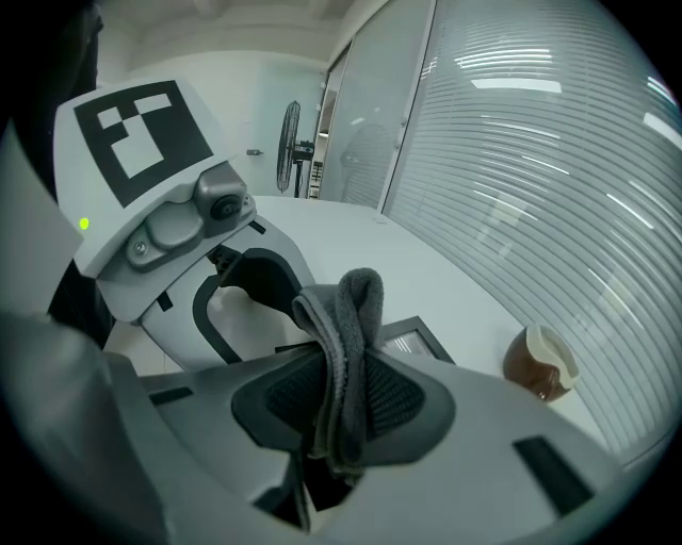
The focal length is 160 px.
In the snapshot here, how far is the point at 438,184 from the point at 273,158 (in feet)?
6.500

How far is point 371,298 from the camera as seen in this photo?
0.108m

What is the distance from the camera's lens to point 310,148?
1047 mm

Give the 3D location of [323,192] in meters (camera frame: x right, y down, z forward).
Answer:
(-0.220, -0.704, 1.375)

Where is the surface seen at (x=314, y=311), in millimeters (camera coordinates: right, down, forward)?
(-22, 29, 107)

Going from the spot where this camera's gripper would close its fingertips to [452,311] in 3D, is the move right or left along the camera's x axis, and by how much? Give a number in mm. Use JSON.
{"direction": "right", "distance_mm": 162}

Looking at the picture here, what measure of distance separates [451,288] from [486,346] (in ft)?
0.392

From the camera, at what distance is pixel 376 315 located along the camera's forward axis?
4.21 inches

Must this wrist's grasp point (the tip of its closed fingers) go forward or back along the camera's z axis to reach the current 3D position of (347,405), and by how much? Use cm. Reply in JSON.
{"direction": "back", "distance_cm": 2.9}

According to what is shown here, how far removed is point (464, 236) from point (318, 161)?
2.236 meters

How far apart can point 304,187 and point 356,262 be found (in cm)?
207.2

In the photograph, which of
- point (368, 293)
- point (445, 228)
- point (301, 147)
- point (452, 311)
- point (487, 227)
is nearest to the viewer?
point (368, 293)

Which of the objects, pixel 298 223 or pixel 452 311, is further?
pixel 298 223

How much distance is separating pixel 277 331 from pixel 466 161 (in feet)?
1.744

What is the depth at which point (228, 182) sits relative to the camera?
0.062 meters

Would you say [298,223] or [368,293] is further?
[298,223]

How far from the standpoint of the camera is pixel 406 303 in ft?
0.669

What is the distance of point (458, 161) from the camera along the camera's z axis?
13.03 inches

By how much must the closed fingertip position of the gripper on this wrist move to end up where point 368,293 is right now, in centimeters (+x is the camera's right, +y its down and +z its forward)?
(2.1, -3.6, 0.3)

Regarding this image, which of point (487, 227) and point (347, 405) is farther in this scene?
point (487, 227)

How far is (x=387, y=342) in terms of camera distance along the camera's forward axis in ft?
0.463

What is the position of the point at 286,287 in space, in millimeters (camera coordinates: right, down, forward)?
(-48, 15, 121)

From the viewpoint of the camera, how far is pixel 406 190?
20.47 inches

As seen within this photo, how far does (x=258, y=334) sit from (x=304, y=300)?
0.061m

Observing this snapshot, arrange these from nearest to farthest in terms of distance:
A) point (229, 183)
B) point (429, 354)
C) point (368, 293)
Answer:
1. point (229, 183)
2. point (368, 293)
3. point (429, 354)

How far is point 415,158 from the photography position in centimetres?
46.2

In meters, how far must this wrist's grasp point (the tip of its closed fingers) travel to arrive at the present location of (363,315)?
0.028
